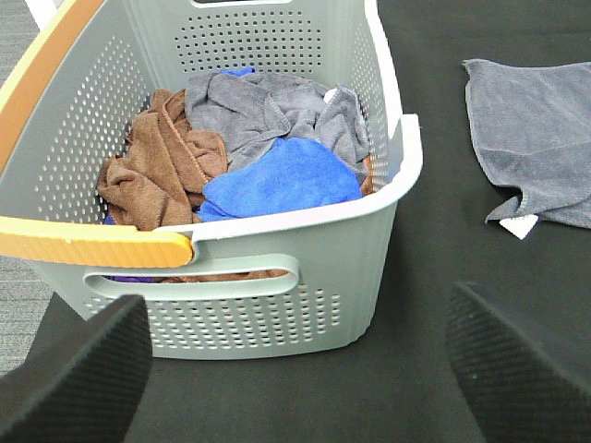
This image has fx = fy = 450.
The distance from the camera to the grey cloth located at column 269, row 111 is 48 centimeters.
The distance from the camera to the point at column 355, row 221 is 23 centimeters.
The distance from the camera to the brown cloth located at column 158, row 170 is 42 centimeters.
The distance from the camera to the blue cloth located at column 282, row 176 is 41 centimeters.
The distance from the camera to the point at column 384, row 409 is 34 centimeters.
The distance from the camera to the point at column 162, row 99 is 50 centimeters.
